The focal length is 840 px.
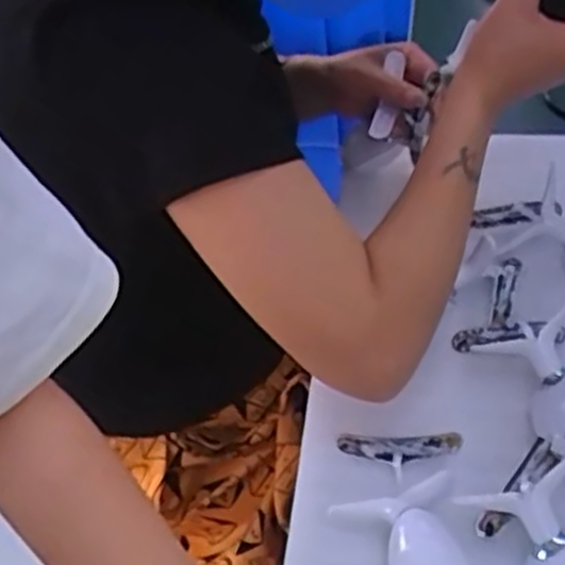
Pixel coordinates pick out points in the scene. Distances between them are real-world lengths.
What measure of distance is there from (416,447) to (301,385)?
23.3 cm

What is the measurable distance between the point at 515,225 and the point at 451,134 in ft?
0.537

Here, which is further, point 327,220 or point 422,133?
point 422,133

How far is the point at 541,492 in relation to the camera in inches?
19.10

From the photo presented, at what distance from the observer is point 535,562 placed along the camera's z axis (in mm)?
468

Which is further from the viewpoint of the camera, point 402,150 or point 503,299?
point 402,150

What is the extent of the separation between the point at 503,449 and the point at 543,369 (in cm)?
6.3

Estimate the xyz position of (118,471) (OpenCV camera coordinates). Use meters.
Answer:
(-0.073, 0.086, 0.390)

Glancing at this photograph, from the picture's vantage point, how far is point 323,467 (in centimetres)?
57.3

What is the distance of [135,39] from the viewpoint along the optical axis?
511 mm

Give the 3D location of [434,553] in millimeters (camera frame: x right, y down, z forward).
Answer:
(91, 164, 491)

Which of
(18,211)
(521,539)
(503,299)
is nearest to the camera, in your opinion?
(18,211)

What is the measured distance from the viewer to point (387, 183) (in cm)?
81.3

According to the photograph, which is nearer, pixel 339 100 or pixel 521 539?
pixel 521 539

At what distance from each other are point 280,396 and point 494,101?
13.26 inches

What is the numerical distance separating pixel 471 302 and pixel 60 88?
328 mm

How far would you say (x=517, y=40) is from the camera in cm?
58.4

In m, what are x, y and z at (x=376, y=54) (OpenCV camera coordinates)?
(0.081, -0.193, 0.729)

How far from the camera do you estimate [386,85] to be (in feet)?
2.349

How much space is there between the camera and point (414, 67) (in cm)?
71.2

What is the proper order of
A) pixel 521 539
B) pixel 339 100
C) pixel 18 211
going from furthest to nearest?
pixel 339 100
pixel 521 539
pixel 18 211

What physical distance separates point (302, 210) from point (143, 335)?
0.257 m

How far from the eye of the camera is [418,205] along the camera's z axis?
0.541m
